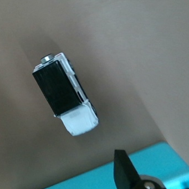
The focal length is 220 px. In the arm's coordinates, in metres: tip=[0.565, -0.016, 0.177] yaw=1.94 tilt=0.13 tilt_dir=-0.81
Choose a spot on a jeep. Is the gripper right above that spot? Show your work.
Jeep: at (64, 93)
Spot straight below the gripper: (70, 104)
Offset right in the picture: about -0.007 m
Offset up in the picture: about 0.016 m
Picture right, in the arm's axes = (cos(yaw), sin(yaw)) = (cos(1.94), sin(1.94)) = (-0.361, 0.933)
Picture up, in the arm's axes = (-sin(yaw), cos(yaw)) = (-0.933, -0.361)
Move = offset right * picture right + offset up * picture up = -0.007 * (-0.361, 0.933) + 0.016 * (-0.933, -0.361) = (-0.012, -0.012) m
New position = tip + move = (0.565, -0.016) + (-0.012, -0.012) = (0.553, -0.028) m
Length of the move = sqrt((-0.012)^2 + (-0.012)^2) = 0.017 m
Lined up (within 0.02 m)? 0.017 < 0.02, so yes
